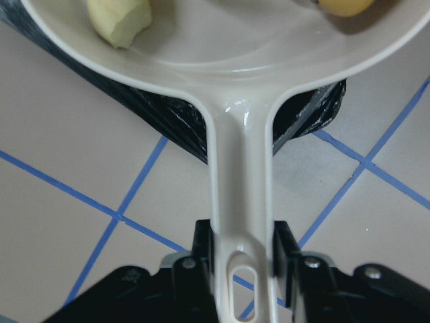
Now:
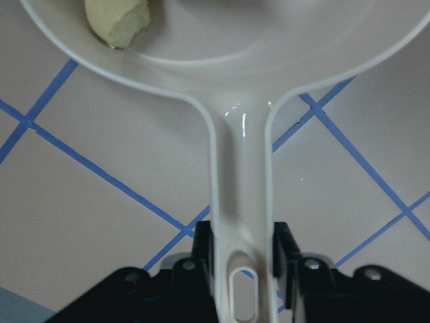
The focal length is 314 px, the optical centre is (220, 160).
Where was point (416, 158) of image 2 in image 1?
out of view
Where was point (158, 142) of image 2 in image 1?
hidden
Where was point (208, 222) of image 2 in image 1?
on the gripper
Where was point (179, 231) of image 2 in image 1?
hidden
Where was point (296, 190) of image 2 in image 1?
[363, 240]
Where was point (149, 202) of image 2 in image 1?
hidden
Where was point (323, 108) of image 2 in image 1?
[372, 161]
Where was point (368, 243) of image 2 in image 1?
out of view
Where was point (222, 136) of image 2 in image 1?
moved
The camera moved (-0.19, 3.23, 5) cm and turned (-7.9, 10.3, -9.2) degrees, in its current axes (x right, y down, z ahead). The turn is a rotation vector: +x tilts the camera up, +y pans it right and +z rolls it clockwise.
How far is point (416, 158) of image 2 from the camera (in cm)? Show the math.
Same point in image 1: out of view, so can't triangulate
Depth by eye ≈ 43.5 cm
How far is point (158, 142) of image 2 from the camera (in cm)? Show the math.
Same point in image 1: hidden, so can't triangulate
Depth by eye ≈ 37.7 cm
